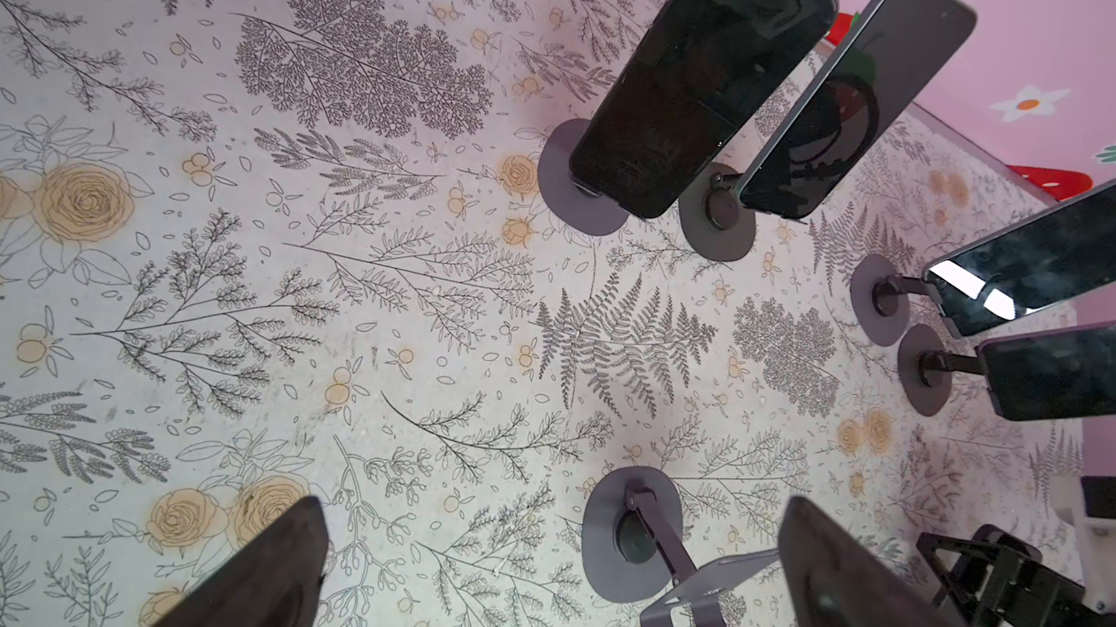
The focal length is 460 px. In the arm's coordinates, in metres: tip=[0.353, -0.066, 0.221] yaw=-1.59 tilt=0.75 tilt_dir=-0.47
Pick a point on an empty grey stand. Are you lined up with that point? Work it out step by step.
Empty grey stand: at (636, 545)
Where the gripper would land if it went straight down: (421, 413)
Error right in the image ≈ 0.151 m
Error up in the image ≈ -0.089 m
Image right, in the arm's axes = (cos(yaw), sin(yaw)) = (cos(-1.59), sin(-1.59)) = (-0.019, -1.000)
Image up, in the arm's axes = (-sin(yaw), cos(yaw)) = (1.000, -0.019)
Move = error right × image right + error up × image up = 0.151 × (-0.019, -1.000) + (-0.089) × (1.000, -0.019) = (-0.092, -0.149) m
New position = tip + move = (0.353, -0.066) + (-0.092, -0.149) = (0.261, -0.215) m
Distance to move = √((-0.092)² + (-0.149)²) = 0.175 m
Lined up (within 0.02 m)? 0.175 ≥ 0.02, so no
